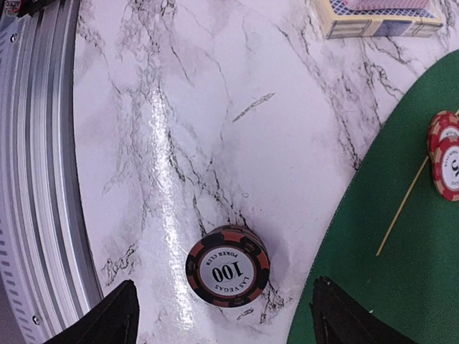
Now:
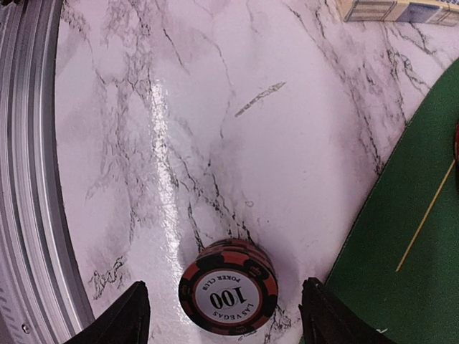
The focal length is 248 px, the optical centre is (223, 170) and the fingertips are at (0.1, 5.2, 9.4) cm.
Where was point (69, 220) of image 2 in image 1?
[85, 214]
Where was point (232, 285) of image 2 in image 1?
[230, 260]
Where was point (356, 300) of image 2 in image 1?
[342, 281]
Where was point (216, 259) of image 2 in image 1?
[218, 237]
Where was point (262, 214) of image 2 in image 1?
[255, 204]
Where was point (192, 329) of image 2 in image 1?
[196, 306]
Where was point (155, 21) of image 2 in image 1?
[164, 39]
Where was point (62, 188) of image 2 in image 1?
[79, 184]
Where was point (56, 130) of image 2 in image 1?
[75, 133]
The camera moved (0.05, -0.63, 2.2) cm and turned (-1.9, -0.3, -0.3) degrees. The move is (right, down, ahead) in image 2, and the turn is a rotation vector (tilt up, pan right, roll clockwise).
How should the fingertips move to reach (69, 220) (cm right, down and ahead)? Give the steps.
Match in image 1: (85, 214)
Lens distortion: too large to triangulate
Estimated depth ≈ 12.6 cm
Right of the camera ≈ -9.2 cm
Down from the camera ≈ 3.0 cm
Offset = (right, down, depth) - fingertips = (-9.2, 3.0, 12.6) - (0.1, 5.2, 9.4) = (-9.3, -2.2, 3.2) cm
If I closed now, would that point be between the fingertips? no
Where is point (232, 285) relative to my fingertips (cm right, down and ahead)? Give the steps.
Match in image 1: (230, 260)
Lens distortion: too large to triangulate
Estimated depth ≈ 8.7 cm
Right of the camera ≈ 0.3 cm
Down from the camera ≈ 4.4 cm
Offset = (right, down, depth) - fingertips = (0.3, 4.4, 8.7) - (0.1, 5.2, 9.4) = (0.2, -0.8, -0.7) cm
If I closed now, would that point be between the fingertips? maybe
